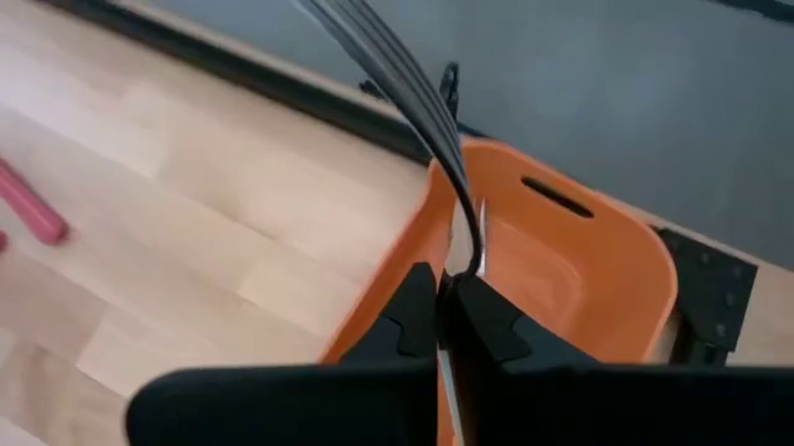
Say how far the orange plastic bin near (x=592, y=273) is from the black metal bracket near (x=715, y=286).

About 7.9 cm

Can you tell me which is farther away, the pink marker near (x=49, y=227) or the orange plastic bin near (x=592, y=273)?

The pink marker

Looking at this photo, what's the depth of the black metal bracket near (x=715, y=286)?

About 25.5 cm

